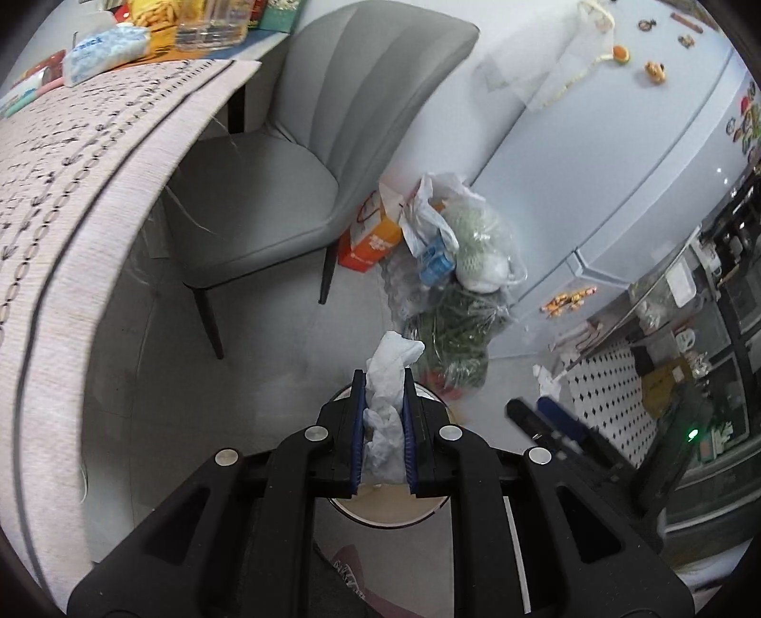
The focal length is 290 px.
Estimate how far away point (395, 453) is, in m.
0.098
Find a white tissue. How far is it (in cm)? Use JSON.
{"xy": [397, 352], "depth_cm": 13.1}
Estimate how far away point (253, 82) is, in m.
0.562
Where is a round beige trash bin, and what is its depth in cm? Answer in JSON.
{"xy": [376, 514], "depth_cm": 35.7}
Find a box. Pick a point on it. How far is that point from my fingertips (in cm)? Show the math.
Where the fingertips would meet: pixel (379, 380), depth ≈ 13.1 cm
Box: pixel (374, 235), depth ≈ 93.4 cm
Forward = object depth - fingertip depth = 93.4 - 13.1 = 80.3 cm
Right of the fingertips ≈ -1.9 cm
Down from the fingertips ≈ -26.1 cm
Total distance = √(forward² + right² + down²) = √(80.3² + (-1.9)² + (-26.1)²) = 84.5 cm
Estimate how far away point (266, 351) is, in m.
0.821
